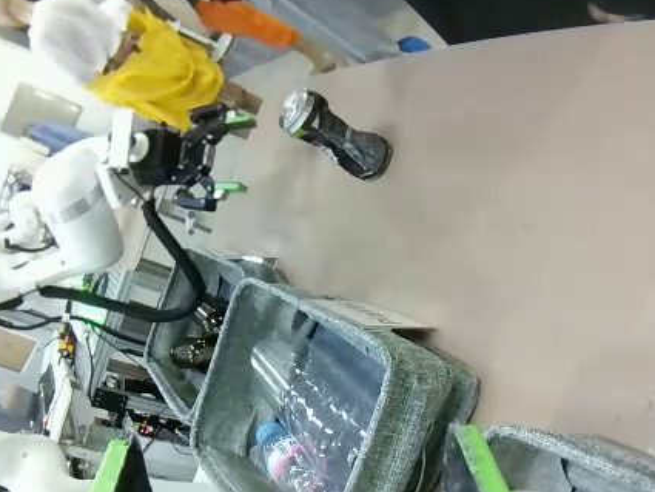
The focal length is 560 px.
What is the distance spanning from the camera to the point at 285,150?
0.919m

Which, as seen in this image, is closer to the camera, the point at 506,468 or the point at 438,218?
the point at 506,468

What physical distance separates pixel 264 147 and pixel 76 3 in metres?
1.673

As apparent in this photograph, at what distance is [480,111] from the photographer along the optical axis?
55.8 centimetres

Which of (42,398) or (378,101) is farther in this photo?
(42,398)

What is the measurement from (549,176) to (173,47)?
230.0 centimetres

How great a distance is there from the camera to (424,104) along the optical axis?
645 millimetres

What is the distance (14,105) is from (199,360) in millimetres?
4940

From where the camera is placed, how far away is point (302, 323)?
2.113 ft

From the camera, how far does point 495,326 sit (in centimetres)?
45.3

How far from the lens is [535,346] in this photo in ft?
1.358

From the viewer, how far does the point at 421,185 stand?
59.9 cm

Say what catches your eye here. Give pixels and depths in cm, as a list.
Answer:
- black can [333,136]: 62.1 cm

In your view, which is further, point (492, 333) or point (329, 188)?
point (329, 188)

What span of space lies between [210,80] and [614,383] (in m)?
2.420

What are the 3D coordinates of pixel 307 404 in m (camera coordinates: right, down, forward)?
(-0.021, 0.176, 0.604)

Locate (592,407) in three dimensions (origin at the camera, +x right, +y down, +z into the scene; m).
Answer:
(0.189, 0.109, 0.353)

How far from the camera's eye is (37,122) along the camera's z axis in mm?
4822
